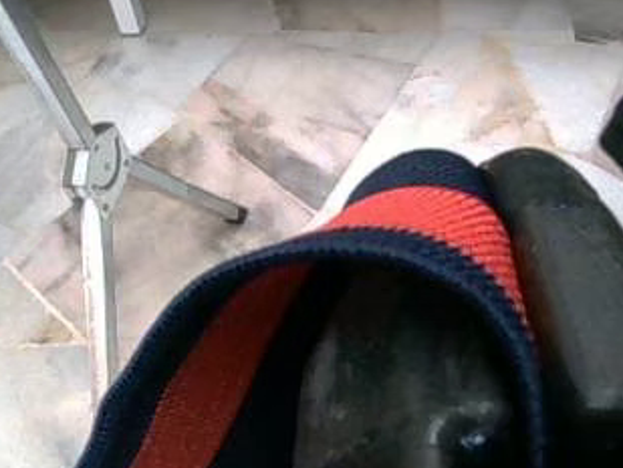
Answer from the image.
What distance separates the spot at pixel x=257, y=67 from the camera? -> 54.2 in.
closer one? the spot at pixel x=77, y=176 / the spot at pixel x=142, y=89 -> The spot at pixel x=77, y=176.
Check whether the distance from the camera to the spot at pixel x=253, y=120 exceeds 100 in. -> Nope.
